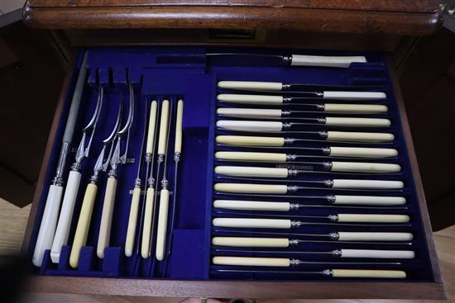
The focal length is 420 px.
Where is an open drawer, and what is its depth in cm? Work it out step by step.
Position in the image: (209, 186)
Edge pixels: (44, 166), (424, 199)
Size in the image = √((424 − 44)² + (199 − 166)²) = 381 px
Physical size ≈ 48.9 cm
Distance = focal length × physical size ÷ size in the image = 420 × 48.9 ÷ 381 = 53.9 cm
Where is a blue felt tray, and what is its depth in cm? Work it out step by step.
Position in the image: (201, 163)
Edge pixels: (52, 156), (409, 169)
Size in the image = √((409 − 52)² + (169 − 156)²) = 357 px
Physical size ≈ 48.5 cm
Distance = focal length × physical size ÷ size in the image = 420 × 48.5 ÷ 357 = 57.1 cm
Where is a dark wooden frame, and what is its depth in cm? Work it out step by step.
Position in the image: (241, 287)
Edge pixels: (22, 251), (436, 261)
Size in the image = √((436 − 22)² + (261 − 251)²) = 414 px
Physical size ≈ 45.5 cm
Distance = focal length × physical size ÷ size in the image = 420 × 45.5 ÷ 414 = 46.2 cm
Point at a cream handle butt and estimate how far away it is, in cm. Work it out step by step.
Position in the image: (65, 215)
Edge pixels: (55, 262), (76, 172)
Size in the image = √((76 − 55)² + (262 − 172)²) = 92 px
Physical size ≈ 11.4 cm
Distance = focal length × physical size ÷ size in the image = 420 × 11.4 ÷ 92 = 52.0 cm
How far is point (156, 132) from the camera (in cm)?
57.6
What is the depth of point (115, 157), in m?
0.55
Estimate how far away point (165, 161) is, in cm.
55.4
